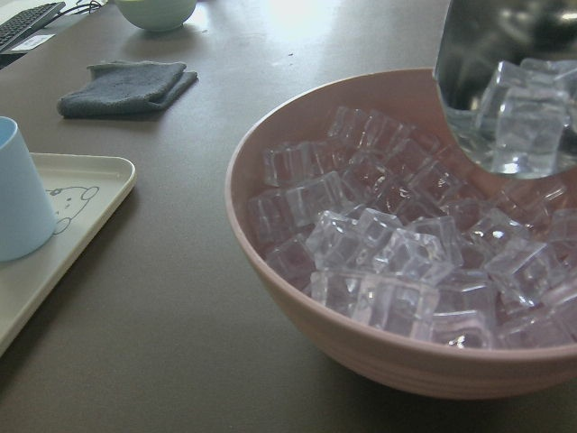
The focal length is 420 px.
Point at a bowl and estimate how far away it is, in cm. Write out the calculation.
Location: (155, 15)
Opposite edges: (123, 15), (190, 15)
Apparent size = 190 - 123 = 67 px
Actual size ≈ 10.3 cm
Depth = focal length × actual size / apparent size = 420 × 10.3 / 67 = 64.6 cm
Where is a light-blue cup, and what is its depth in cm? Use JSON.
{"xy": [27, 212], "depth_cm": 29.6}
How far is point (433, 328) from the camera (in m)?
0.14
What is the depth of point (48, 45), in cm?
68.9
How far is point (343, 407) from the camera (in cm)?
20.9
